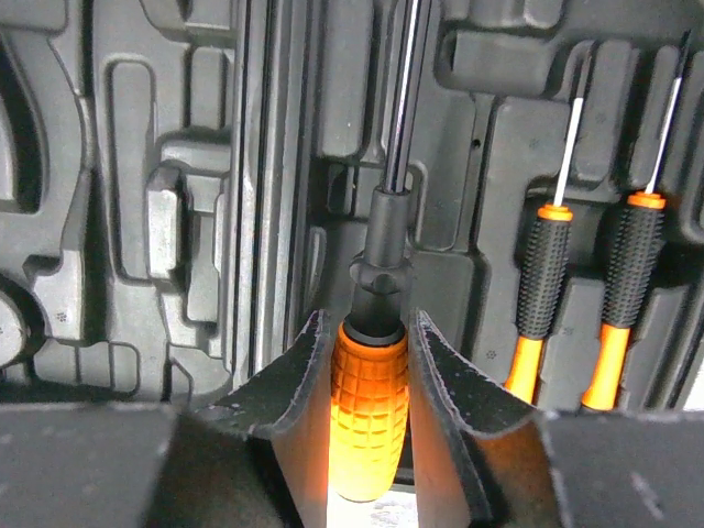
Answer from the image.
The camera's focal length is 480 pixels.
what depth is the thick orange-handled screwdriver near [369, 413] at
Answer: Around 12.9 cm.
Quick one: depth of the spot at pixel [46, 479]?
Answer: Close to 3.2 cm.
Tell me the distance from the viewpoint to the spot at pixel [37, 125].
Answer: The depth is 17.2 cm.
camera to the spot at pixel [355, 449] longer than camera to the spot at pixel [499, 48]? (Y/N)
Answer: N
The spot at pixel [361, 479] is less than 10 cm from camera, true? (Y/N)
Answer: N
